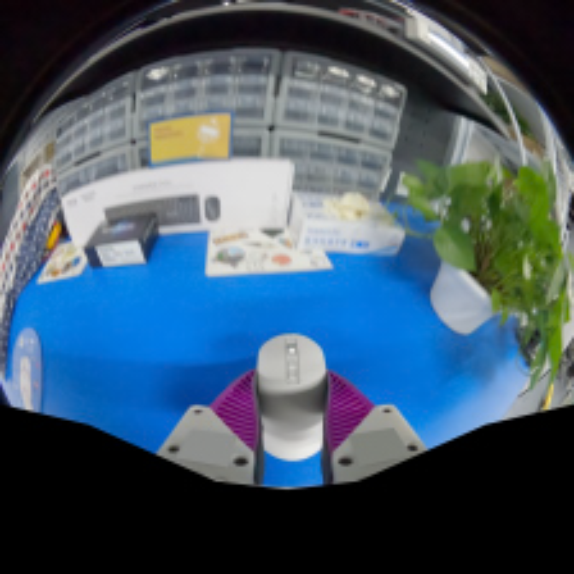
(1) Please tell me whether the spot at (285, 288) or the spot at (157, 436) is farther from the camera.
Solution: The spot at (285, 288) is further.
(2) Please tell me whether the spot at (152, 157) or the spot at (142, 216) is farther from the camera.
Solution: The spot at (142, 216) is further.
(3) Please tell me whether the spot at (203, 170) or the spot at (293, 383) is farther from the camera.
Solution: The spot at (203, 170) is further.
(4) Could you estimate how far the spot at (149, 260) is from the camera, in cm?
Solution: Somewhere near 34.0 cm.
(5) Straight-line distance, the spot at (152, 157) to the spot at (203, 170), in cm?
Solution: About 10.2 cm apart.
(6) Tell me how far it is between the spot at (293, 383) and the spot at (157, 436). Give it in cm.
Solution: roughly 17.2 cm
